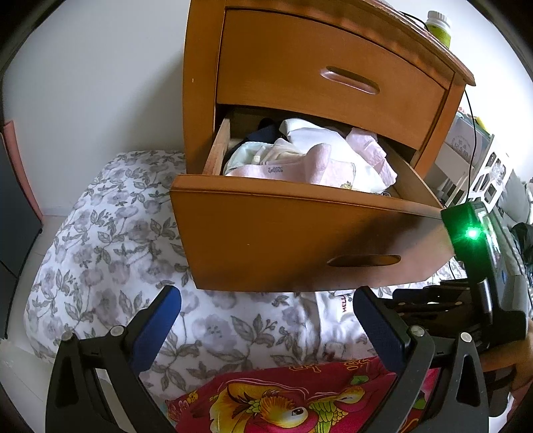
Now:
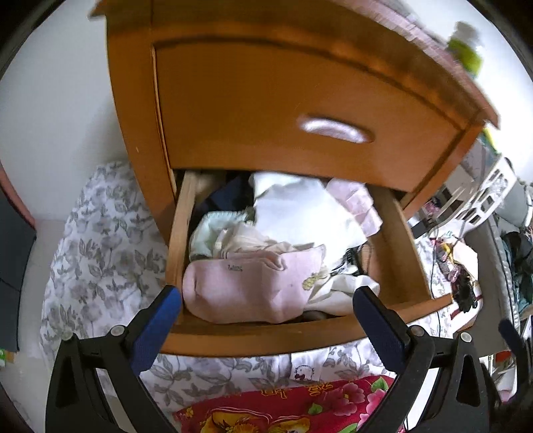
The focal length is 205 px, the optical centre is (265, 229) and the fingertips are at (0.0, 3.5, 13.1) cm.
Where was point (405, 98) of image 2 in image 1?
[397, 60]
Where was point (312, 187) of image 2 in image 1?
[335, 135]
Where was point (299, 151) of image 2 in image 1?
[325, 96]
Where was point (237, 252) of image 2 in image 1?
[276, 159]
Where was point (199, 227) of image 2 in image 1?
[236, 152]
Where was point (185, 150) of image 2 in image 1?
[233, 86]
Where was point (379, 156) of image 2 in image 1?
[385, 108]
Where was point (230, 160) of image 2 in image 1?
[269, 99]
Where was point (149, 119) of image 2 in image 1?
[211, 53]
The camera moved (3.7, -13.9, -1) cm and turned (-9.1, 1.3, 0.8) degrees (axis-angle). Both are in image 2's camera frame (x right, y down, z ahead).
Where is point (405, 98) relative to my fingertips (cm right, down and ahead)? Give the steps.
Same point in image 1: (397, 60)
Lens distortion: too large to triangulate
Depth ≈ 14.7 cm
Right of the camera ≈ 15.0 cm
Down from the camera ≈ -14.0 cm
From the fingertips = (right, down, depth) - fingertips = (15.0, -14.0, 14.7) - (0.0, 3.5, 13.1) = (15.0, -17.5, 1.6) cm
Between the fingers? no
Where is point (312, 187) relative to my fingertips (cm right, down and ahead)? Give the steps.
Same point in image 1: (335, 135)
Lens distortion: too large to triangulate
Depth ≈ 27.4 cm
Right of the camera ≈ 6.4 cm
Down from the camera ≈ -5.8 cm
From the fingertips = (right, down, depth) - fingertips = (6.4, -5.8, 27.4) - (0.0, 3.5, 13.1) = (6.4, -9.3, 14.3) cm
Between the fingers? no
